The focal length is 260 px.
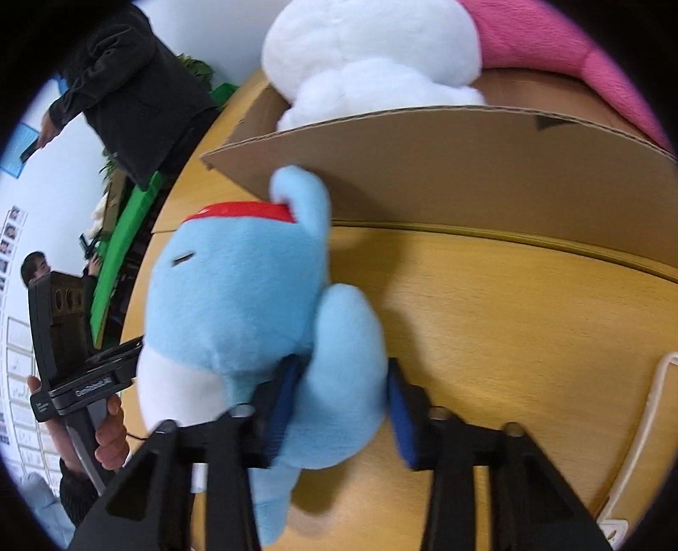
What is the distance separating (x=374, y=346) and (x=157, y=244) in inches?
18.29

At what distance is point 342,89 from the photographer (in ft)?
0.351

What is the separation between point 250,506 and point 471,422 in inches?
4.28

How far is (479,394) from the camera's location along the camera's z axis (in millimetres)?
109

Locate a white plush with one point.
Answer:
(373,55)

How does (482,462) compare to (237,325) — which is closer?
(482,462)

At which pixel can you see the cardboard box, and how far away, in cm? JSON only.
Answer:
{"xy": [466, 169], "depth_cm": 8.3}

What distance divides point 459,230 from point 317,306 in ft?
0.289

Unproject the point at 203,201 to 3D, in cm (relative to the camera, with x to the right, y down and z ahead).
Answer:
(-19.9, -13.2, 32.5)

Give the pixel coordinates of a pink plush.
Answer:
(551, 51)

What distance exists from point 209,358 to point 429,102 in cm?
15.5

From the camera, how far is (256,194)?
16.1 centimetres

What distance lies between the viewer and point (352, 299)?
109 millimetres

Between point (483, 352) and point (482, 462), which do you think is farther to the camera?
point (483, 352)

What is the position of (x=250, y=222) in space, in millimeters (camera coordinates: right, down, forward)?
(-39, -30, 105)

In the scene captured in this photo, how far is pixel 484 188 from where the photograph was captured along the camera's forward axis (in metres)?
0.089

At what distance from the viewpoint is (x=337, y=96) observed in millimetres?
110

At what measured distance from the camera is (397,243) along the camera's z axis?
156mm

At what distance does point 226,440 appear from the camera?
62 millimetres

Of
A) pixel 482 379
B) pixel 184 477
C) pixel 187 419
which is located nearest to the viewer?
pixel 184 477

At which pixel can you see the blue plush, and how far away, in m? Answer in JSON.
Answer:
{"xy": [237, 296], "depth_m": 0.096}
